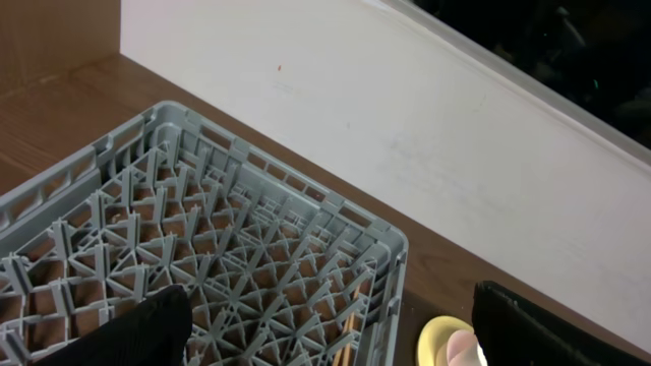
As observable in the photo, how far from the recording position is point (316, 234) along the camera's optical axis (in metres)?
0.62

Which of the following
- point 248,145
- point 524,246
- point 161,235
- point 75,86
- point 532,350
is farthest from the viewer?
point 524,246

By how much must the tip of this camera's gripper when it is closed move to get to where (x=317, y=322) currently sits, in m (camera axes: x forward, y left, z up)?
(0.402, 0.014, -0.177)

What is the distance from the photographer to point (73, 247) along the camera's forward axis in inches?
17.15

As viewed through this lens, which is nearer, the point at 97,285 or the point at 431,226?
the point at 97,285

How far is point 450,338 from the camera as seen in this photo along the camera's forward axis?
0.54 m

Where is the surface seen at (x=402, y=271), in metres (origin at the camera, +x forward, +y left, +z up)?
(0.526, -0.119, -0.141)

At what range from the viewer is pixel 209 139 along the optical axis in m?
0.59

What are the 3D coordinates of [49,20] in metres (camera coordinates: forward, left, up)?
(0.562, 0.478, 0.279)

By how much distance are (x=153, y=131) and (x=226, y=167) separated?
0.441ft

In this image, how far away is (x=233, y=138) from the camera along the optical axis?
1.904 feet

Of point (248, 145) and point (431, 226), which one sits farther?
point (431, 226)

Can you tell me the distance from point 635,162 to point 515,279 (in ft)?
1.17

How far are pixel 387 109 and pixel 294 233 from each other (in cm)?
29.6

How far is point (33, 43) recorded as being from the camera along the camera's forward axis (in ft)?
1.83

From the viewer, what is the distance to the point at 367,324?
52.2 cm

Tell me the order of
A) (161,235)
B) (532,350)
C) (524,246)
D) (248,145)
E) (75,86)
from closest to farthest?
(532,350)
(161,235)
(248,145)
(75,86)
(524,246)

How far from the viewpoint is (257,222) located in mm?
578

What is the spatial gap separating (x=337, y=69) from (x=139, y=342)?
61.3cm

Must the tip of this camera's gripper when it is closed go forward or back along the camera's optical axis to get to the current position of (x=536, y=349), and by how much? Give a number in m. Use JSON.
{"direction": "back", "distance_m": 0.029}

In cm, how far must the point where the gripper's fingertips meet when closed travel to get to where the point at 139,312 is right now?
4.7

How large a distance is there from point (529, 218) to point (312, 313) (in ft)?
1.64

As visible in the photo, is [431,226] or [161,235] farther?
[431,226]

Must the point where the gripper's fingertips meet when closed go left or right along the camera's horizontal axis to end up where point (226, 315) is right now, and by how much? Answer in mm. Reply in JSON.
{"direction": "left", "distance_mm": 140}

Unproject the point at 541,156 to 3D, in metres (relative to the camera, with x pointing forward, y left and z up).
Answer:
(0.611, -0.399, 0.051)

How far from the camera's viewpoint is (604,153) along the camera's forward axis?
0.58 m

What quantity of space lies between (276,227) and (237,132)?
0.26 meters
